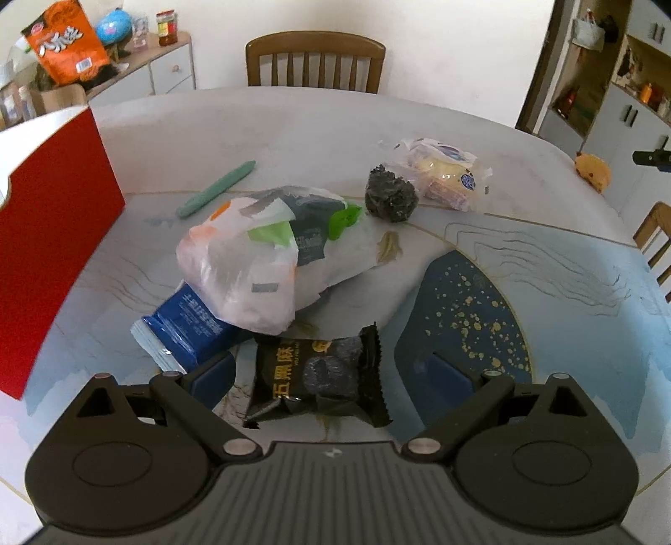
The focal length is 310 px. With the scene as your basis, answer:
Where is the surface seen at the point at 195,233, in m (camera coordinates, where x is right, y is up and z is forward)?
(-0.070, 0.024, 0.150)

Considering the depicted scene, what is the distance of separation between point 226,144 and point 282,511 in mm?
358

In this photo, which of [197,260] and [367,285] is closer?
[197,260]

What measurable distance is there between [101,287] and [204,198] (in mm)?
117

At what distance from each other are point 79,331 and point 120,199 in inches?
5.13

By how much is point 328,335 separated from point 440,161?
0.18 meters

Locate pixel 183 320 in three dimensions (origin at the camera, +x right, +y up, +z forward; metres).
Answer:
(-0.083, -0.023, 0.161)

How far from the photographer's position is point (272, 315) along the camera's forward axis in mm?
146

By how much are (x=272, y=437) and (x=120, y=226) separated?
0.22 metres

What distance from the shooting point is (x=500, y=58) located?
0.81 metres

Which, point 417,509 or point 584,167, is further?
point 584,167

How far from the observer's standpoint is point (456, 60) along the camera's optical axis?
0.84 metres

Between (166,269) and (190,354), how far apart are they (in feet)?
0.27

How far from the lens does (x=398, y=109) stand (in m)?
0.42

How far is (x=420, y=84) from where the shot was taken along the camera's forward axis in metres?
0.94

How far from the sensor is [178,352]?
0.511 feet

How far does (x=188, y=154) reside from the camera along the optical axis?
0.31m

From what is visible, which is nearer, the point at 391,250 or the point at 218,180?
the point at 391,250

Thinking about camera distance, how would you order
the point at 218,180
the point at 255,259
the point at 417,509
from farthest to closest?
the point at 218,180 > the point at 255,259 > the point at 417,509

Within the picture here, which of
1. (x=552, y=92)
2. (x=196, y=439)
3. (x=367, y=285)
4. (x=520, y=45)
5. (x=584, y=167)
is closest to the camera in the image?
(x=196, y=439)

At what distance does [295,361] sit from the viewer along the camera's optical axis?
14.6cm

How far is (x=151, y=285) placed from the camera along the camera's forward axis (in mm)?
197

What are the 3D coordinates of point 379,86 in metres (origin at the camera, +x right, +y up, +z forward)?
(0.170, 0.691, 0.962)
